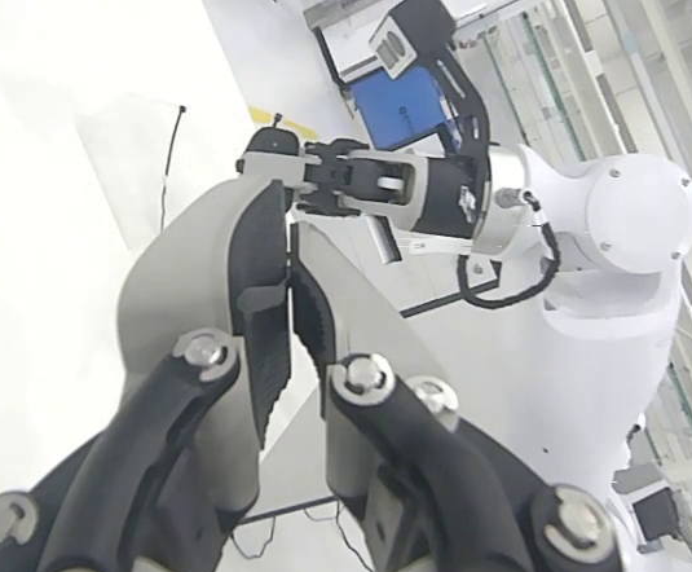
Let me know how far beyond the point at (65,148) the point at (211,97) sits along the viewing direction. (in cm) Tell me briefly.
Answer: Roughly 27.8 cm.
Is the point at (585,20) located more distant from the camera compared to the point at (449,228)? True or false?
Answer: true
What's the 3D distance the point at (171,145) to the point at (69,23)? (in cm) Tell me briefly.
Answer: Approximately 13.0 cm.
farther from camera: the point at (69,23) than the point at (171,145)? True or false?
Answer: false
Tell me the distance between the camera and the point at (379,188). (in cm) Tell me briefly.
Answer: Close to 36.6 cm.
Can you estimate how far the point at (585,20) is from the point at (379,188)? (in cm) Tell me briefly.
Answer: Around 533.4 cm, point to point.
